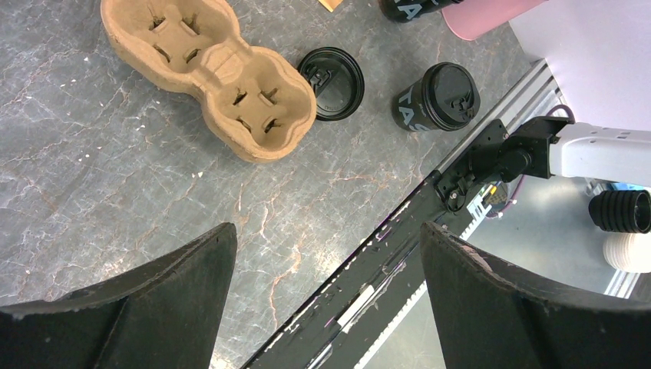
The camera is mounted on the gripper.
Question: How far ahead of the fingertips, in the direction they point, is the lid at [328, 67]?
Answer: Approximately 0.315 m.

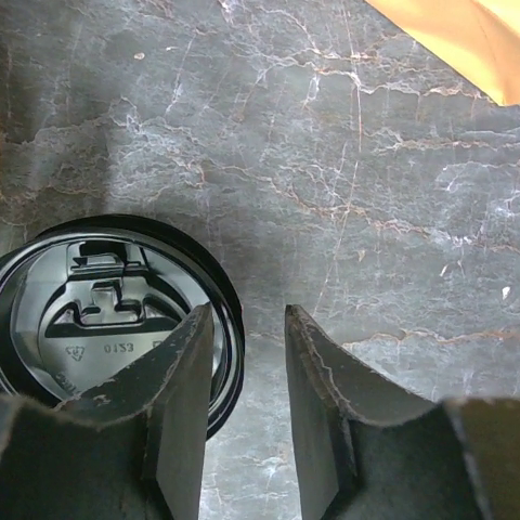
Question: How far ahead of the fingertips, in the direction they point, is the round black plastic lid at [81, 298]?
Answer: Approximately 0.012 m.

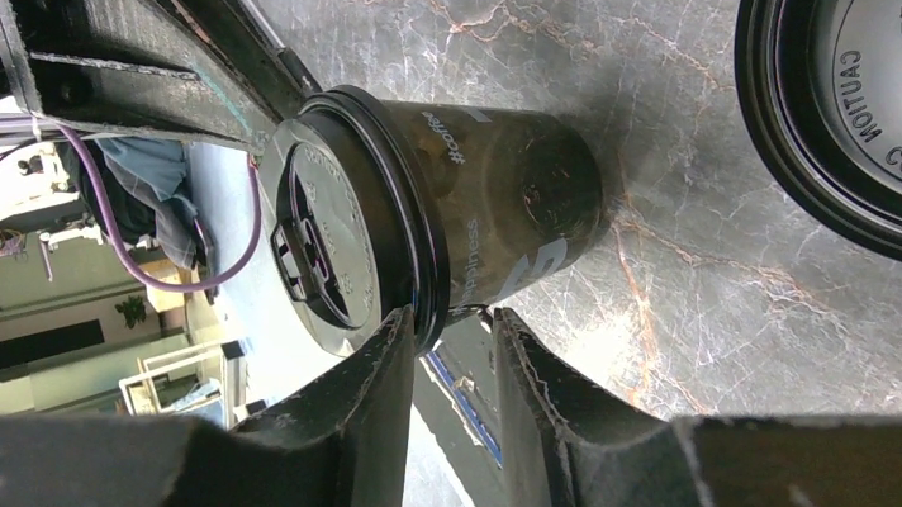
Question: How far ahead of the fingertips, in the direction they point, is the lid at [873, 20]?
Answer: Approximately 0.031 m.

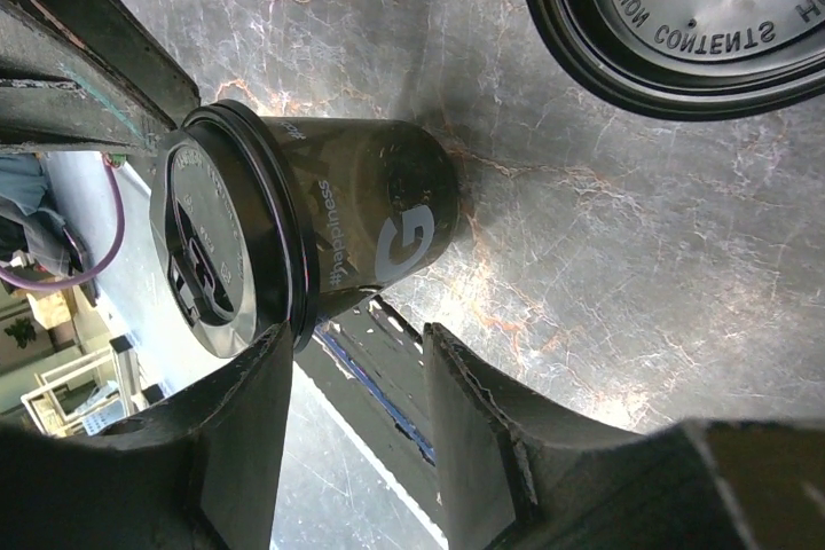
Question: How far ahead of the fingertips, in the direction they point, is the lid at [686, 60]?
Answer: Approximately 0.034 m.

